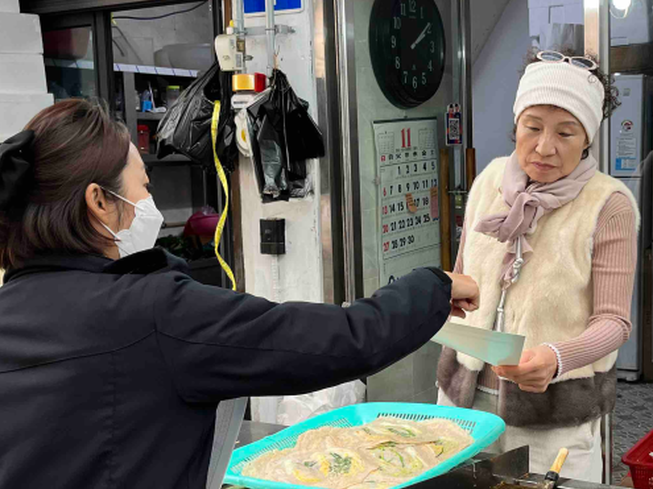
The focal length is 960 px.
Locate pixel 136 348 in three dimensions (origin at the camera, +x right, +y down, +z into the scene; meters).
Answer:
(-0.26, 0.14, 1.34)

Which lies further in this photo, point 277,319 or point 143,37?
point 143,37

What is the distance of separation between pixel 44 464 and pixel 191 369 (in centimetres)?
23

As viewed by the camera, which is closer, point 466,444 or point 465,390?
point 466,444

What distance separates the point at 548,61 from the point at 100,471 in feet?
5.45

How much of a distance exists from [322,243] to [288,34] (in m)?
0.89

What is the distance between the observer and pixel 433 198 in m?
4.64

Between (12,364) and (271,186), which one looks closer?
(12,364)

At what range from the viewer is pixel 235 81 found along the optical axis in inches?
155

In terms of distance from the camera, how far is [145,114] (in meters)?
5.49

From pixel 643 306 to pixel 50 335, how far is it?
2913 mm

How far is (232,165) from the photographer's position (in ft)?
13.6

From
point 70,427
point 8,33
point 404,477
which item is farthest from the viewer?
point 8,33

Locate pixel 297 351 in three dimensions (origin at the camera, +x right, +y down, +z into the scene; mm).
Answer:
(-39, 150, 1353)

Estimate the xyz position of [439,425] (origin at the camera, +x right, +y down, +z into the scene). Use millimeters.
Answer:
(254, 404, 2119)

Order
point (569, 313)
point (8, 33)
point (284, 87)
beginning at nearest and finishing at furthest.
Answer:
1. point (569, 313)
2. point (284, 87)
3. point (8, 33)

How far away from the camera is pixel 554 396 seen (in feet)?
7.84

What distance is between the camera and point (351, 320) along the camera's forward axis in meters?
1.42

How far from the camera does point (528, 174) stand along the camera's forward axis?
8.09 ft

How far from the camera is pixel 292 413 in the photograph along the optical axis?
419 cm

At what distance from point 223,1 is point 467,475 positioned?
300 centimetres

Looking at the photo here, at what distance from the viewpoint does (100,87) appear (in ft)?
16.1

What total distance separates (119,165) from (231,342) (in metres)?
0.33
